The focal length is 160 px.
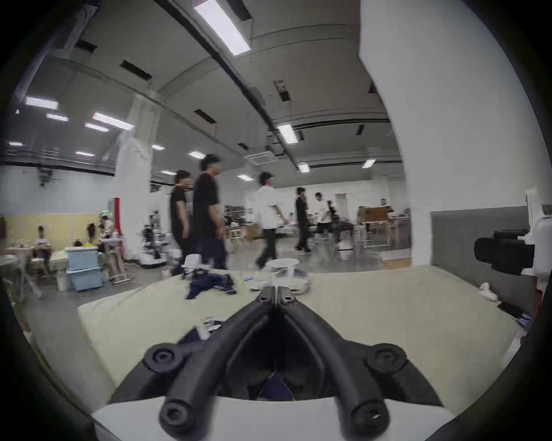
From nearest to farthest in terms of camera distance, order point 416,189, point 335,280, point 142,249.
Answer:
point 335,280 → point 416,189 → point 142,249

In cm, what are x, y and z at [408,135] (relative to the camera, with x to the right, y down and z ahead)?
(119.9, -78.4, 102.5)

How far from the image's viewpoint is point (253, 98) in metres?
3.006

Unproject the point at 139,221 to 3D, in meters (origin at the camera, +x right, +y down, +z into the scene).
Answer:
(-3.340, -0.001, 3.083)

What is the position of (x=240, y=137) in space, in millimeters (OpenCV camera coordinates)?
(-1601, -3795, 6664)

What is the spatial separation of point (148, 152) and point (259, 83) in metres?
3.975

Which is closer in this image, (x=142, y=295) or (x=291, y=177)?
(x=142, y=295)

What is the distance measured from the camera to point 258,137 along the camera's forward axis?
21.953 ft

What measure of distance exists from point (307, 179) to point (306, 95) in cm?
386.1

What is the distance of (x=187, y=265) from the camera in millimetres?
1073

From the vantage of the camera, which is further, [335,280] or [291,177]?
[291,177]

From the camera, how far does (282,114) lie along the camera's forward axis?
5426 millimetres

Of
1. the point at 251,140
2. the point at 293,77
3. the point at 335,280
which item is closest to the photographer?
the point at 335,280

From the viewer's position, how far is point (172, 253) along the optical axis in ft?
10.995

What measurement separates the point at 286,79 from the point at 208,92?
252.2 cm

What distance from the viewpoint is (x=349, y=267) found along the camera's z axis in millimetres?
2602

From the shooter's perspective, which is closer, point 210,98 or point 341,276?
point 341,276

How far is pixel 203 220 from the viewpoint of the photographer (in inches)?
62.40

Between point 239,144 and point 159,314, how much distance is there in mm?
7899

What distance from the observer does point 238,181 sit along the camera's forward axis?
27.654 ft

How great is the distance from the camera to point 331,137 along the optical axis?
6.945 metres

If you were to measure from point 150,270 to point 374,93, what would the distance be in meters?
8.253

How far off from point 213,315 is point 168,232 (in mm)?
3965
